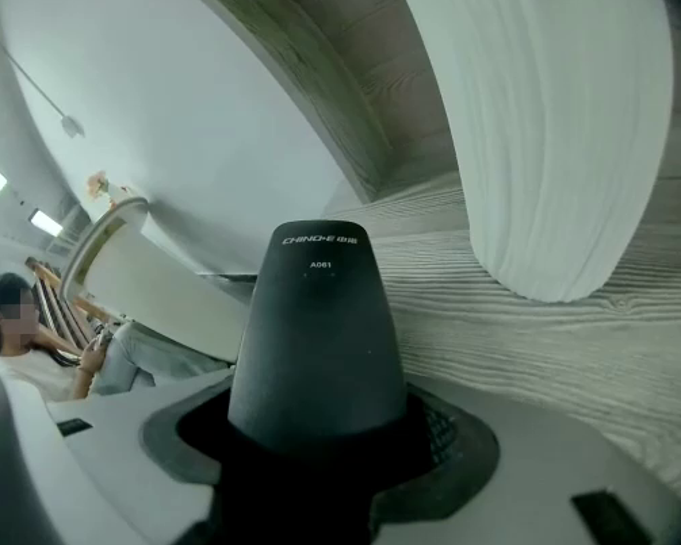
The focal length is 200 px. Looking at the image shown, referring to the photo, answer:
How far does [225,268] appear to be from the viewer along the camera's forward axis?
1.160 m

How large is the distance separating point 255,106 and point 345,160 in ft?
0.810

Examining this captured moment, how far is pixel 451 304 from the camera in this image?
0.107 m

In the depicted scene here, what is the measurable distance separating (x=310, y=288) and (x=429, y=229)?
10.7 cm

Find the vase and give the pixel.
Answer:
[539,99]

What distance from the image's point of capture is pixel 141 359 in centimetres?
51.7

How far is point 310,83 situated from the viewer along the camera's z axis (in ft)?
0.451

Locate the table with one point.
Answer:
(539, 369)

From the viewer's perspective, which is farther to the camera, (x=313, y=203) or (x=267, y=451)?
(x=313, y=203)

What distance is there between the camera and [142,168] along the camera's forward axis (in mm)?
497

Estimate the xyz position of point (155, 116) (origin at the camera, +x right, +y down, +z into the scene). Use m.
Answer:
(-0.444, -0.386, 0.302)

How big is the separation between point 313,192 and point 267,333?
1.281 feet

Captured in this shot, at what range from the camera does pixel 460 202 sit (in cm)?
14.6

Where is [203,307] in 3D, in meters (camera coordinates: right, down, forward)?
(-0.491, 0.130, 0.636)

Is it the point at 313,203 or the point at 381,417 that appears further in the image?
the point at 313,203

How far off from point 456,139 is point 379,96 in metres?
0.216

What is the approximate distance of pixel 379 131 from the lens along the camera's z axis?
0.792ft

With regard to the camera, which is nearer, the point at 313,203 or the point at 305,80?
the point at 305,80

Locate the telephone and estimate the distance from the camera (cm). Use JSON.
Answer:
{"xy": [320, 329], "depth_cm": 8.1}

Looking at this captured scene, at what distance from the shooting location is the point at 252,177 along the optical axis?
1.392ft
